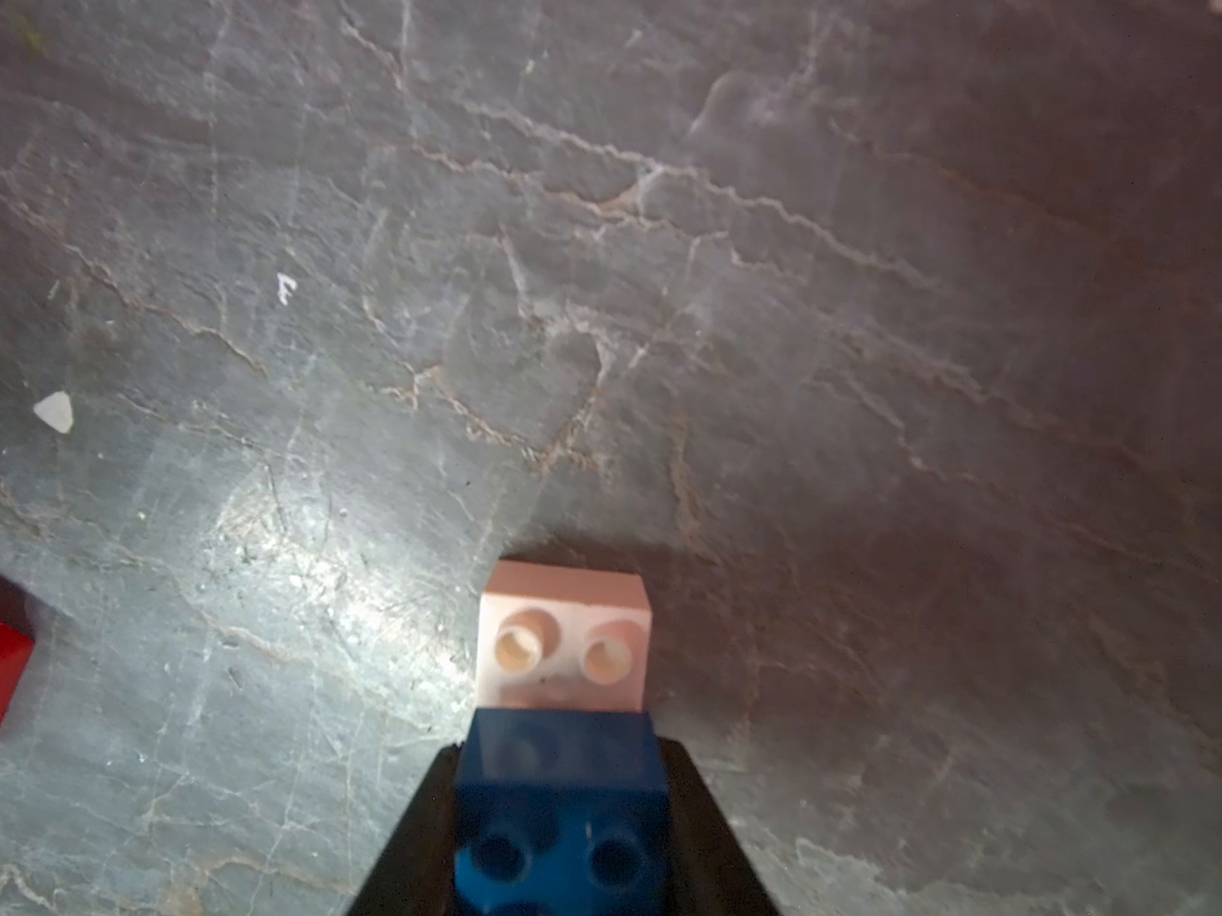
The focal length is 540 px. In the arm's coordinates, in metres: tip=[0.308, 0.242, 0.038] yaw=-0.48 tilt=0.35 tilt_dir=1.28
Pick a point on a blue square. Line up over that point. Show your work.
Blue square: pixel (561, 836)
Going straight down, the gripper lands at: (549, 782)
Error right in the picture ≈ 0.002 m
Error up in the picture ≈ 0.002 m
Picture right, in the arm's axes = (cos(yaw), sin(yaw)) = (cos(-0.48), sin(-0.48)) = (0.887, -0.462)
Picture up, in the arm's axes = (-sin(yaw), cos(yaw)) = (0.462, 0.887)
Move = error right × picture right + error up × picture up = 0.002 × (0.887, -0.462) + 0.002 × (0.462, 0.887) = (0.003, 0.001) m
Goal = tip + move = (0.308, 0.242) + (0.003, 0.001) = (0.311, 0.243) m
Length of the move = √(0.003² + 0.001²) = 0.003 m
Lined up to begin with (within 0.02 m)? 0.003 < 0.02, so yes
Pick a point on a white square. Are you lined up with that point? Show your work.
White square: pixel (565, 634)
Going straight down, the gripper lands at: (549, 782)
Error right in the picture ≈ 0.002 m
Error up in the picture ≈ 0.022 m
Picture right, in the arm's axes = (cos(yaw), sin(yaw)) = (cos(-0.48), sin(-0.48)) = (0.887, -0.462)
Picture up, in the arm's axes = (-sin(yaw), cos(yaw)) = (0.462, 0.887)
Move = error right × picture right + error up × picture up = 0.002 × (0.887, -0.462) + 0.022 × (0.462, 0.887) = (0.012, 0.019) m
Goal = tip + move = (0.308, 0.242) + (0.012, 0.019) = (0.320, 0.261) m
Length of the move = √(0.012² + 0.019²) = 0.022 m
Lined up (within 0.02 m)? 0.022 ≥ 0.02, so no
